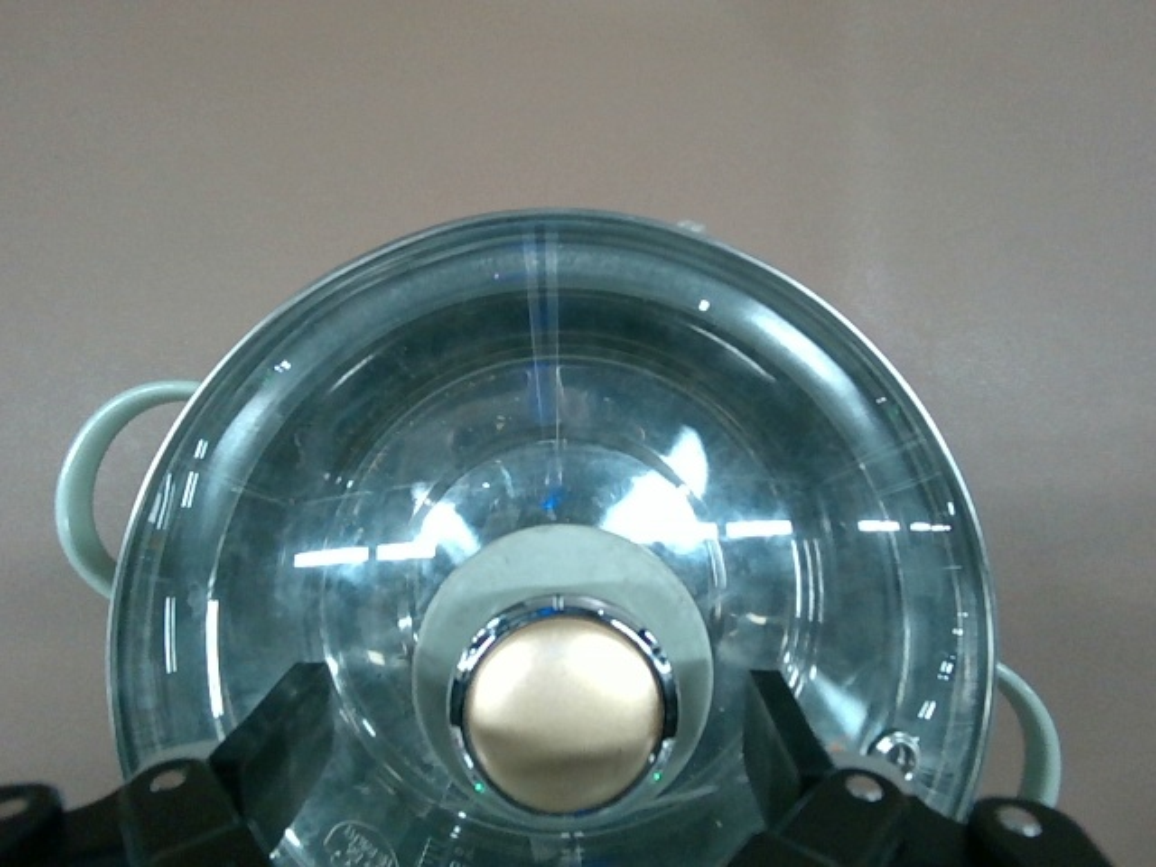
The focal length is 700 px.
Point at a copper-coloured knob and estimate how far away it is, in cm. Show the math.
Location: (562, 710)
Endpoints: (491, 641), (633, 783)
Size in pixels = √((633 - 491)² + (783 - 641)²) = 201 px
Actual size ≈ 3.6 cm
Distance from the camera = focal length · actual size / size in pixels = 700 · 3.6 / 201 = 12.5 cm
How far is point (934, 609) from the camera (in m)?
0.168
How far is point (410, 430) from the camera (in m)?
0.176
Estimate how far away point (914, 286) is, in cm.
33.8
